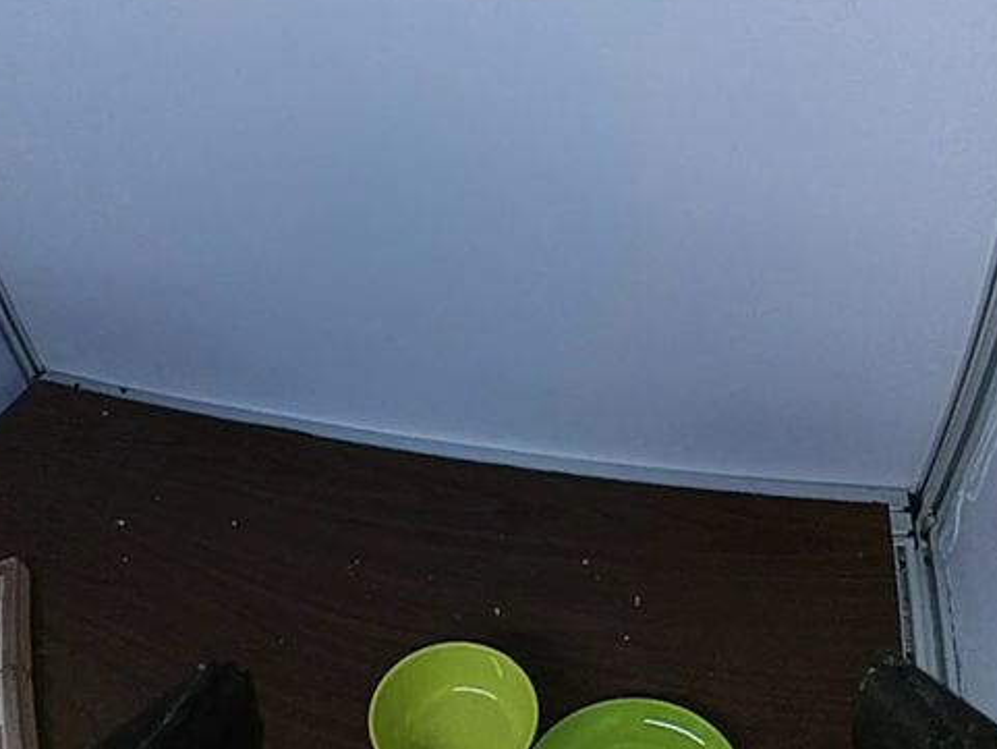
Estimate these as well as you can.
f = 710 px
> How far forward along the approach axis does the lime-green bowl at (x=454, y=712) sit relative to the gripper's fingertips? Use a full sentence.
Only counting the approach direction, the lime-green bowl at (x=454, y=712) is forward of the fingertip plane by 240 mm.
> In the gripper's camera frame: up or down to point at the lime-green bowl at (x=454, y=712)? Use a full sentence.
To face the lime-green bowl at (x=454, y=712) head-on, the arm should shift in its camera frame down.
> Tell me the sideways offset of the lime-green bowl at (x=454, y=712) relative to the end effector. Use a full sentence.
The left-right offset of the lime-green bowl at (x=454, y=712) with respect to the end effector is 64 mm left.
